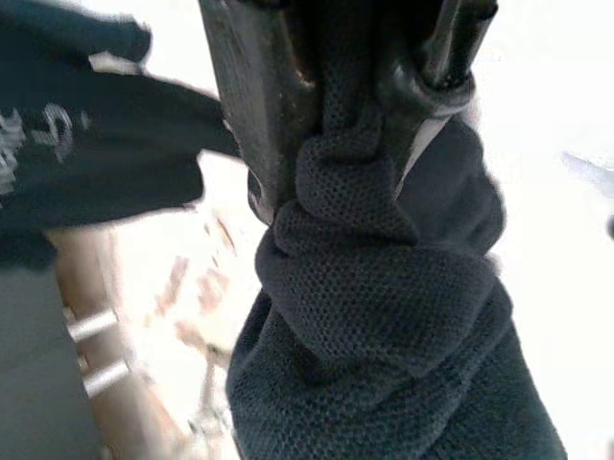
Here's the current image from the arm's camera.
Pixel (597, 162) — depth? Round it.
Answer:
64cm
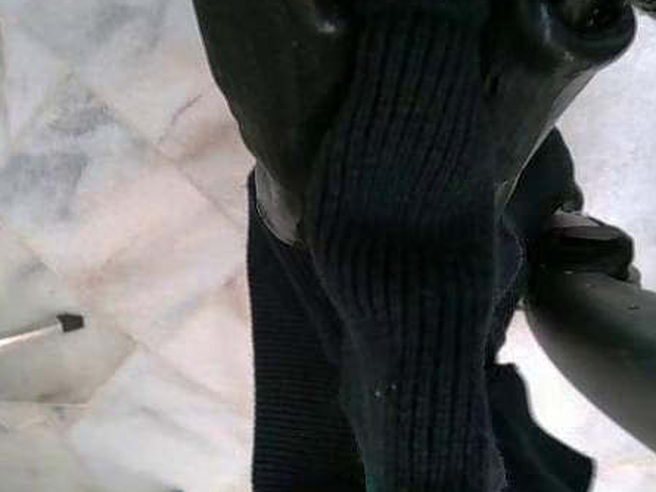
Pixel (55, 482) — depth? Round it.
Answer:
100cm
